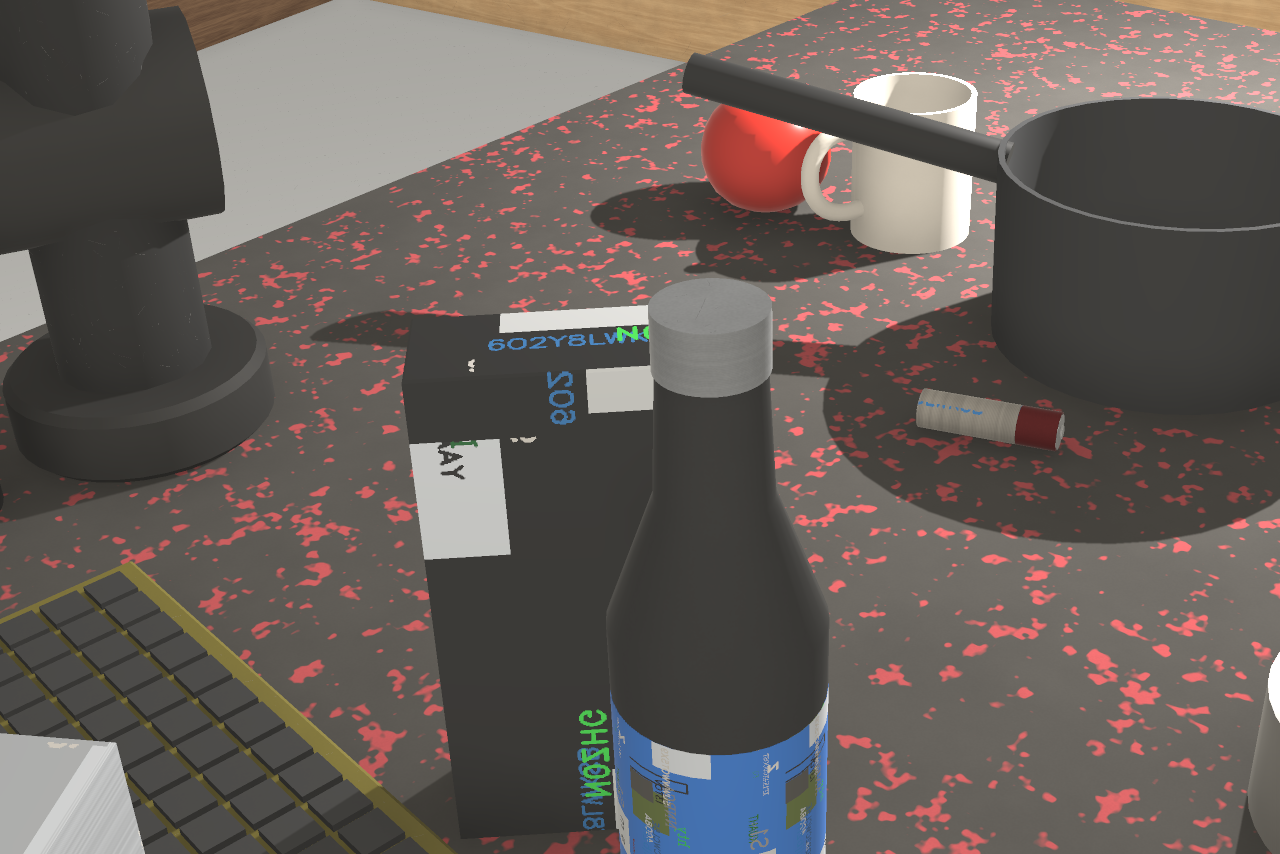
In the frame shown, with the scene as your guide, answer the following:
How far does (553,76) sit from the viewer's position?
4002 mm

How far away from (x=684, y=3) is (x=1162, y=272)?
3.336 metres

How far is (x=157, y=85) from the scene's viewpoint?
73.2cm

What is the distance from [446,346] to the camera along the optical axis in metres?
0.510

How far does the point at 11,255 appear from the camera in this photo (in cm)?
326.1

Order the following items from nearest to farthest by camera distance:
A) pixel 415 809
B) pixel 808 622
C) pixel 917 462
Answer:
pixel 808 622 < pixel 415 809 < pixel 917 462

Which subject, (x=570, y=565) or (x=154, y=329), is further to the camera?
(x=154, y=329)

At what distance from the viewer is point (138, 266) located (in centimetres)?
76.8

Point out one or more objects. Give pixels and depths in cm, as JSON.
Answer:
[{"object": "mug", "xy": [898, 185], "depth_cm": 94.8}, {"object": "box", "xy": [529, 548], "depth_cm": 52.5}]

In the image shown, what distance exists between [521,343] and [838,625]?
22.8 centimetres

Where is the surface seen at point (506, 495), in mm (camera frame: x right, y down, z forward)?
(-40, 21, 514)

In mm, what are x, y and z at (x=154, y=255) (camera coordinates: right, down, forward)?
(-218, -77, 771)

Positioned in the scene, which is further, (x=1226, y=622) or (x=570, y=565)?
(x=1226, y=622)

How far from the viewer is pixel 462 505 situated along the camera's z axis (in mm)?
515

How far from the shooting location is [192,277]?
80.2cm

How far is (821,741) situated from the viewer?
0.467 m

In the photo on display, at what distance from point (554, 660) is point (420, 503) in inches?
2.84

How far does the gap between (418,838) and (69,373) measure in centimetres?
34.0
